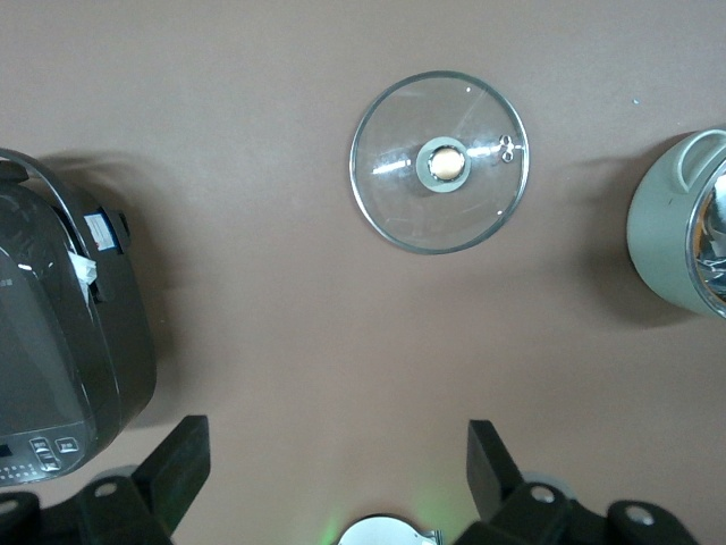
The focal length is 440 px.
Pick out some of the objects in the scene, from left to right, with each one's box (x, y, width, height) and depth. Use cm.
- glass pot lid: [349, 72, 180, 182]; 54.1 cm
- light green pot: [627, 127, 99, 191]; 50.9 cm

